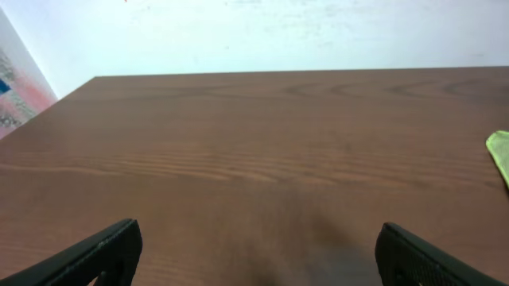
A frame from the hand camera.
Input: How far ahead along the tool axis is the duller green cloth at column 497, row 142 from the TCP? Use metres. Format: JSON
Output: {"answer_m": 0.241}
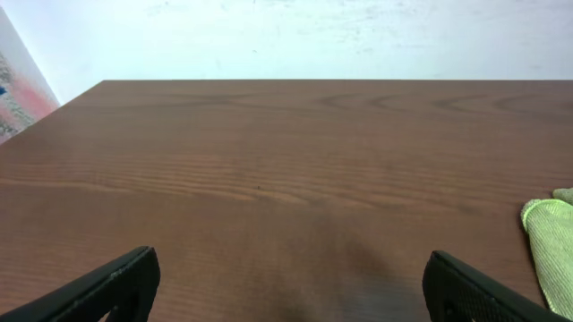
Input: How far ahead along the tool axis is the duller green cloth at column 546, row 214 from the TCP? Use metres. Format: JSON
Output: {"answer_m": 0.154}
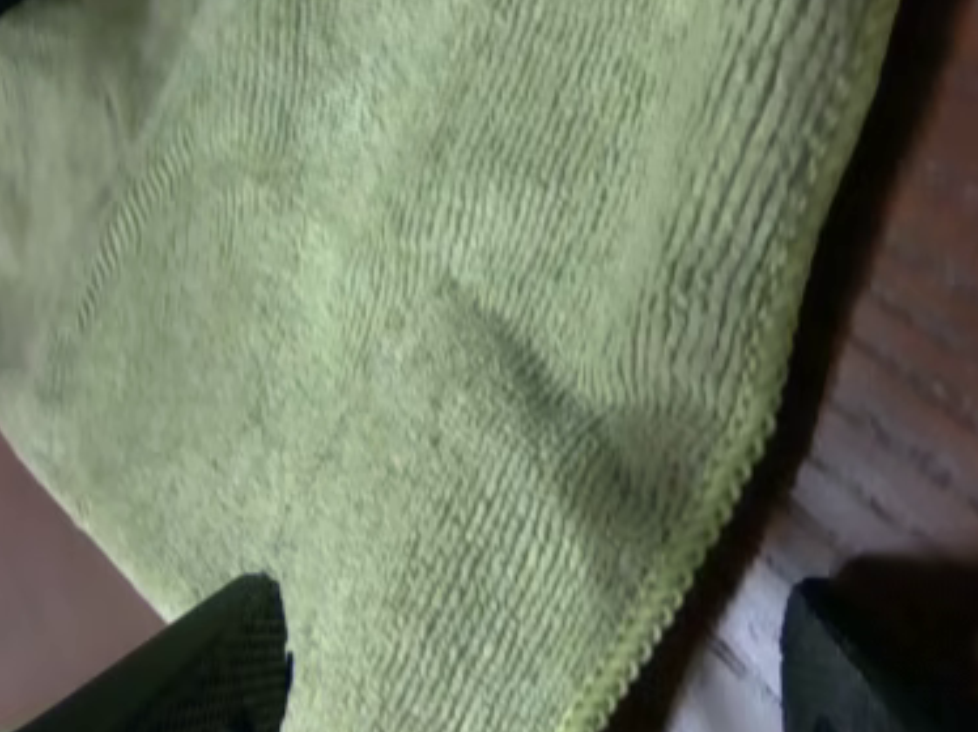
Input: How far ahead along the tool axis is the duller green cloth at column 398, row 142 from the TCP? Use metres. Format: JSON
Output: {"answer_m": 0.065}
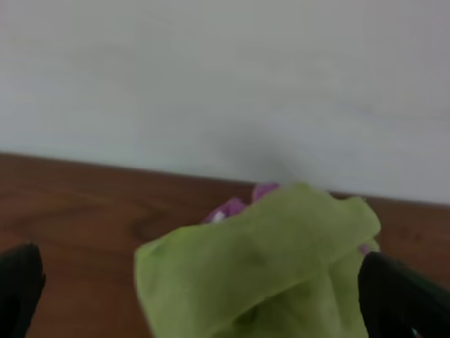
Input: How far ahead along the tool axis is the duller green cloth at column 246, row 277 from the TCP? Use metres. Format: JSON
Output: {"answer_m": 0.134}
